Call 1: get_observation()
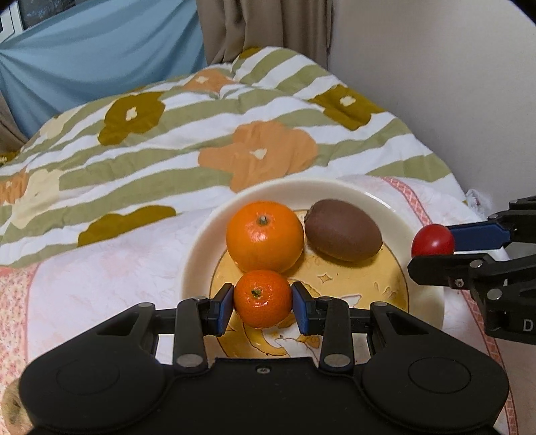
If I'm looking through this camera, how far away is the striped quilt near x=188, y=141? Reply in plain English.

Estimated at 59.9 cm.

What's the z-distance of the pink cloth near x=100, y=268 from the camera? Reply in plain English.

The camera is 20.8 cm from the pink cloth near x=100, y=268.

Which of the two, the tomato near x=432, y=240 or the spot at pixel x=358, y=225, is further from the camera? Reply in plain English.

The spot at pixel x=358, y=225 sits farther back.

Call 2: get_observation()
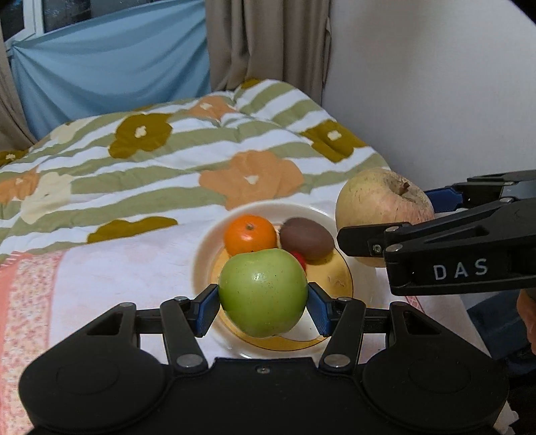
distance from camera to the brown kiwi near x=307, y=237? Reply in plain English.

Looks like 27.1 cm.

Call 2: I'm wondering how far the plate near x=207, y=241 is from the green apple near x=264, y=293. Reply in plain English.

My estimate is 16.5 cm.

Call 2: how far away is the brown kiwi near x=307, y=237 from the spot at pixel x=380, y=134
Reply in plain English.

Looks like 94.2 cm.

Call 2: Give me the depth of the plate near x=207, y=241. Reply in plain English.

The depth is 27.3 cm.

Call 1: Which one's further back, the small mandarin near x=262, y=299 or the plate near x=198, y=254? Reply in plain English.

the plate

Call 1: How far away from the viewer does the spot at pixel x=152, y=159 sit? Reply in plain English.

I'd estimate 56.3 cm.

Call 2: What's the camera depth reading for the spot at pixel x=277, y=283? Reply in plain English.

12.4 cm.

